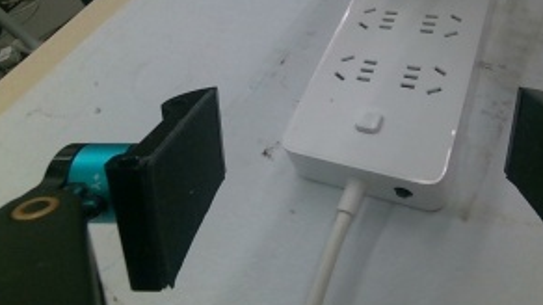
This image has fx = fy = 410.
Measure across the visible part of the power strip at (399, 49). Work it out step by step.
Actual span ≈ 8.5 cm
Endpoints: (336, 34), (475, 69)
Span in the image = √((475 − 336)² + (69 − 34)²) = 143 px
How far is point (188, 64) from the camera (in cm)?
31.8
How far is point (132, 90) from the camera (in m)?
0.314
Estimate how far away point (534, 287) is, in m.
0.173
